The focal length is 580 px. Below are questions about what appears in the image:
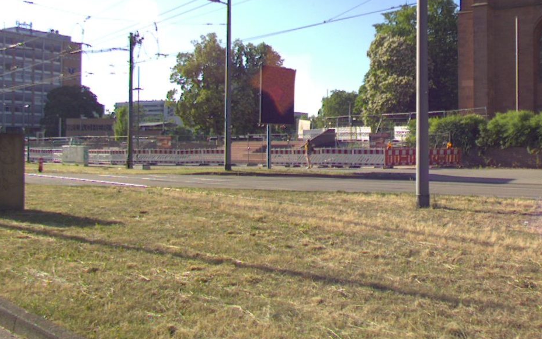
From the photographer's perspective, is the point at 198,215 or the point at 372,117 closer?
the point at 198,215

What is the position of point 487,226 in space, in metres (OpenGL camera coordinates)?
(3.89, -1.00, -10.15)

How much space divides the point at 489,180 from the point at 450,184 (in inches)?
87.2

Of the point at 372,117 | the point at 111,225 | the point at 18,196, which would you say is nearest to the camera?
the point at 111,225

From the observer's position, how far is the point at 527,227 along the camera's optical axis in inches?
394

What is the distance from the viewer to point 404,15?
65031mm

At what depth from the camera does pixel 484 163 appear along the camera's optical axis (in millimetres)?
30719

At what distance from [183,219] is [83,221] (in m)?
1.92

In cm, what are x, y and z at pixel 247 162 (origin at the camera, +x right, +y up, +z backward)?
(-169, 57, -4674)

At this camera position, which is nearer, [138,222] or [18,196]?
[138,222]

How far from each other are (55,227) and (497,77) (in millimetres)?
39061

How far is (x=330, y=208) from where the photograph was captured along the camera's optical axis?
14.1 metres

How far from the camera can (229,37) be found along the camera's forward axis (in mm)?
30011

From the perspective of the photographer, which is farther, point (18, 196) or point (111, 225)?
point (18, 196)

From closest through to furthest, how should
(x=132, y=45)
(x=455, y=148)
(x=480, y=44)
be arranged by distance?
(x=455, y=148), (x=132, y=45), (x=480, y=44)

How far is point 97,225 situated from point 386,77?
5816 cm

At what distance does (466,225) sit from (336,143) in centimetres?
3658

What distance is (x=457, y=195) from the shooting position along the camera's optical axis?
17.1 meters

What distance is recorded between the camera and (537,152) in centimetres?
2847

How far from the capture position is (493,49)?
4303 cm

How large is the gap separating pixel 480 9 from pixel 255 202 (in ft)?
109

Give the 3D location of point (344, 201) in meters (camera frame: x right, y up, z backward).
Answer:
(2.07, -0.86, -16.30)

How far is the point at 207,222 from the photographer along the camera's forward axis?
1187 cm
